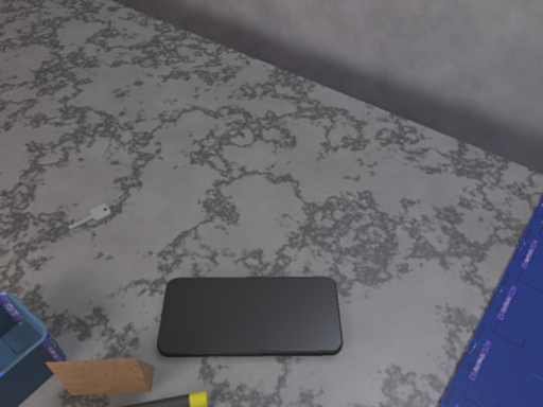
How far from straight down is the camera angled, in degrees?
42°.
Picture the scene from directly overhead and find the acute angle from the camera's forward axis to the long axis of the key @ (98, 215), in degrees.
53°.
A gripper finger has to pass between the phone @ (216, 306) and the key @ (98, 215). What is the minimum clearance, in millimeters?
112 millimeters.
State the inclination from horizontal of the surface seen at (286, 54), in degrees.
90°.
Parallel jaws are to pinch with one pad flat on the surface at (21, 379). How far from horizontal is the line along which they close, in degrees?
0°.
